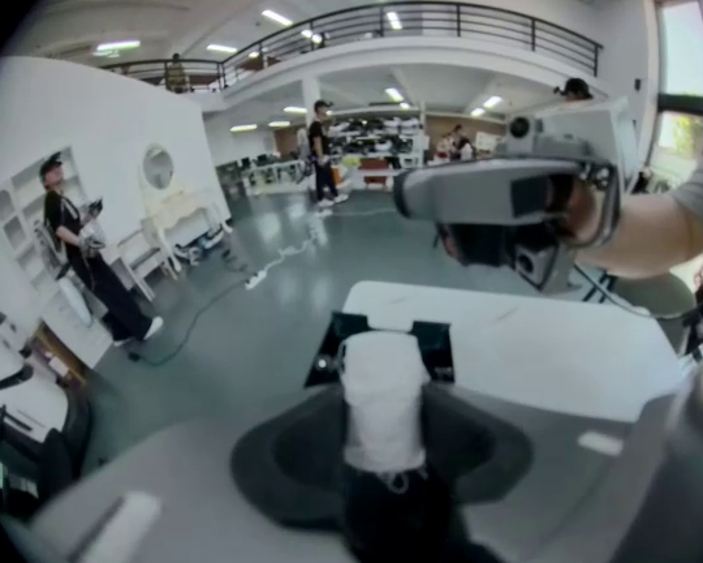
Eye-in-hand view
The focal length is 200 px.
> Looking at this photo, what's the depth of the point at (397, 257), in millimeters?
About 1754 millimeters.
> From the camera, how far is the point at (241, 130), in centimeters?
About 534.1 centimeters.
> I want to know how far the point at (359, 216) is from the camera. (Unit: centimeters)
About 264.9 centimeters from the camera.
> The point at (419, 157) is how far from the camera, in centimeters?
It's roughly 320.7 centimeters from the lens.
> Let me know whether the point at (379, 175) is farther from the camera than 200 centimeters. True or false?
true
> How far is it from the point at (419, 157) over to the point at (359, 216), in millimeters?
~1926 millimeters
